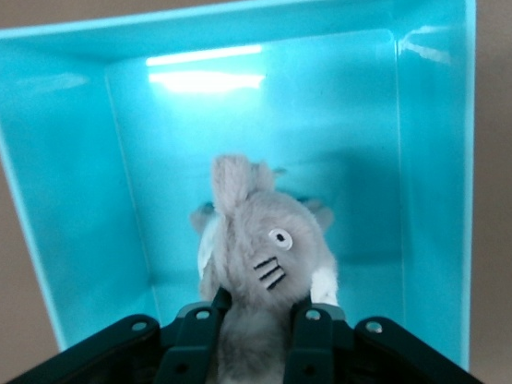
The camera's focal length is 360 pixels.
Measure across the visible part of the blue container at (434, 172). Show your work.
True span ~ 24.3 cm
Edges: (5, 166), (472, 171)
Span in the image = sqrt((472 - 5)**2 + (171 - 166)**2) = 467 px
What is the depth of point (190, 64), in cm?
27.0
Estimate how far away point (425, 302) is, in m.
0.261
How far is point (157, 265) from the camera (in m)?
0.310
